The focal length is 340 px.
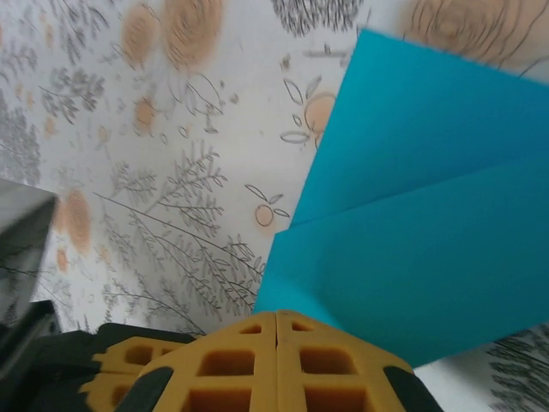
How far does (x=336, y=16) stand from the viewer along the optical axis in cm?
9.7

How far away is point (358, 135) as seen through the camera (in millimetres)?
93

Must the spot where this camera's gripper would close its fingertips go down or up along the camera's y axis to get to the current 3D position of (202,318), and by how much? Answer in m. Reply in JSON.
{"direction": "down", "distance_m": 0.019}

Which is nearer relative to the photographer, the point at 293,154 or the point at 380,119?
the point at 380,119

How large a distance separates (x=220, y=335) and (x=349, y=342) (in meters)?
0.03

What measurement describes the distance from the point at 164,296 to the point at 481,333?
5.81 inches

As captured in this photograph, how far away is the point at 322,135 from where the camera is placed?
105 mm

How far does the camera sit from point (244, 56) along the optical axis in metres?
0.12

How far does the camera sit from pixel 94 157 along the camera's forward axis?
0.21m

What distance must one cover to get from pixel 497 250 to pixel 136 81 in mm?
169

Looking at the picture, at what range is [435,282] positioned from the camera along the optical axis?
0.08 metres

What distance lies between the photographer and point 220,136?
135mm

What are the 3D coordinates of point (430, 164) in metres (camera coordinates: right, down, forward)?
(0.037, -0.010, 0.081)

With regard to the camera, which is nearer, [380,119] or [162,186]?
[380,119]

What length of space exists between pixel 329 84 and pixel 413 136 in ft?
0.10

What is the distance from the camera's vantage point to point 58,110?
24.1 cm

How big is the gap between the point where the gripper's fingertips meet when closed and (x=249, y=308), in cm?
4.5

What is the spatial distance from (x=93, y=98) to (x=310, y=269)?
0.18 meters

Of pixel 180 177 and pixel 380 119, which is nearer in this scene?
pixel 380 119

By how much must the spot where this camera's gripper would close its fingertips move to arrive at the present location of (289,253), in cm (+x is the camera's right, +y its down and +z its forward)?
(0.4, -1.8, 2.1)

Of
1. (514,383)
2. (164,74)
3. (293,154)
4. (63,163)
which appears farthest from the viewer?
(63,163)

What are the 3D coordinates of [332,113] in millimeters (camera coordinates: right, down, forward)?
(17, -27, 98)

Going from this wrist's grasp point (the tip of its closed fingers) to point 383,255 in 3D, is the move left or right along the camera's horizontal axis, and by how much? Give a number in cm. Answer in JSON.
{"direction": "right", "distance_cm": 2.8}

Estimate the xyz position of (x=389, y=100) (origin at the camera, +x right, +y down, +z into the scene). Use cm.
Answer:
(2.9, -2.7, 8.6)

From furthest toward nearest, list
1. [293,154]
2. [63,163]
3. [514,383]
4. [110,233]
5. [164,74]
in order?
1. [63,163]
2. [110,233]
3. [164,74]
4. [293,154]
5. [514,383]

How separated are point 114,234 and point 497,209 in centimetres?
19.9

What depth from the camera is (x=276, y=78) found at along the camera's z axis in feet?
0.37
